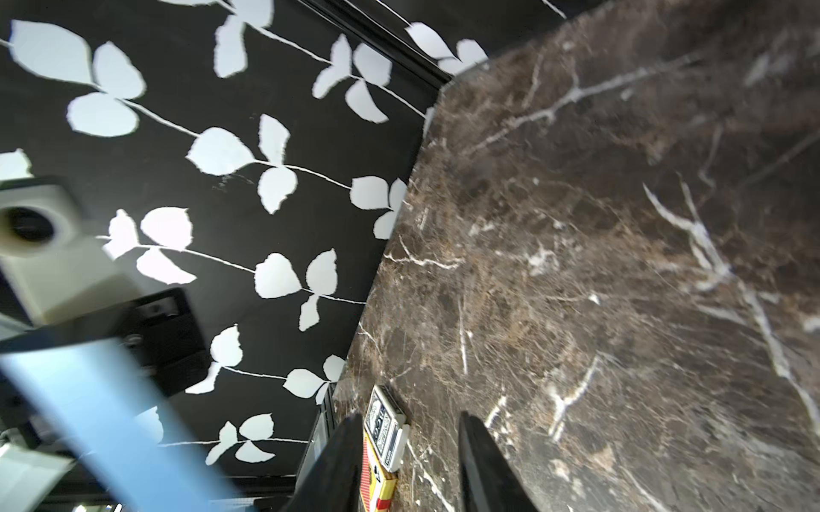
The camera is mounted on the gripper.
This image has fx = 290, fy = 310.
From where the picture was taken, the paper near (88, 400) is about 15.2 centimeters away.
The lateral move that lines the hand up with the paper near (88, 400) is 16.9 centimeters to the left.
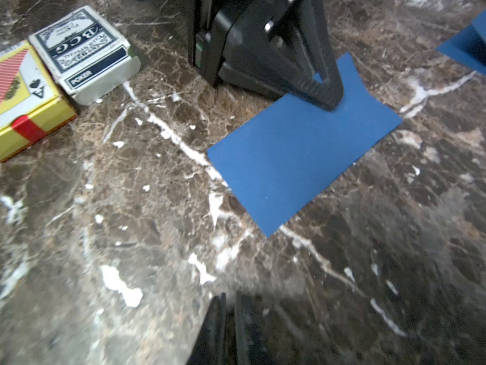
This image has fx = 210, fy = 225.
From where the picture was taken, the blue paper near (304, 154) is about 13.2 centimeters away.
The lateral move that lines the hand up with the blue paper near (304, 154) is 4.7 centimeters to the right.
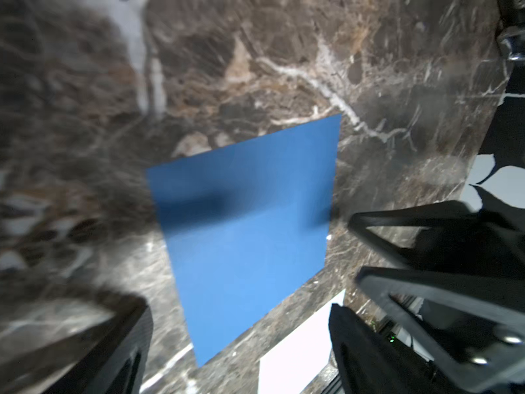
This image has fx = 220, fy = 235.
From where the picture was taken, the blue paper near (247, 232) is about 11.9 centimeters away.
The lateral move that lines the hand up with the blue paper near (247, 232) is 0.4 centimeters to the right.
